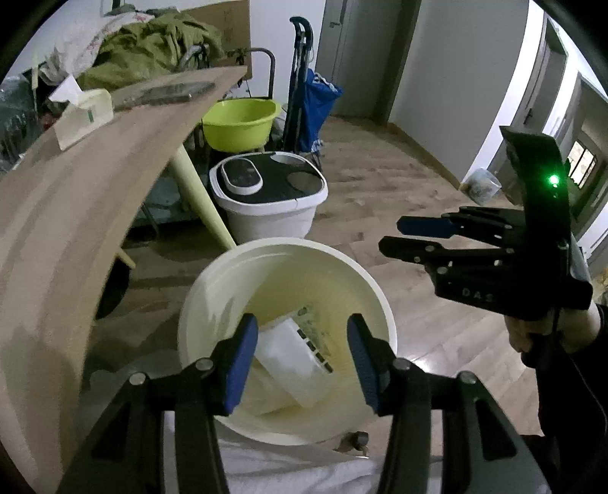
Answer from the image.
The spot at (466, 288) appears at a camera distance of 10.9 cm.
In the real scene, the white plastic container at (293, 353) and the cream round bin at (376, 304) are separated by 12.0 cm, point to point.
Checking the white plastic container at (293, 353) against the spot at (392, 198), the one with less depth is the white plastic container at (293, 353).
The cream round bin at (376, 304) has a depth from the camera of 26.4 cm.
Looking through the camera, the spot at (423, 360) is about 77.3 cm away.
In terms of distance to the camera, between the spot at (375, 109) and the spot at (362, 148) the larger belongs to the spot at (375, 109).
The spot at (133, 143) sits 16.4 cm from the camera.
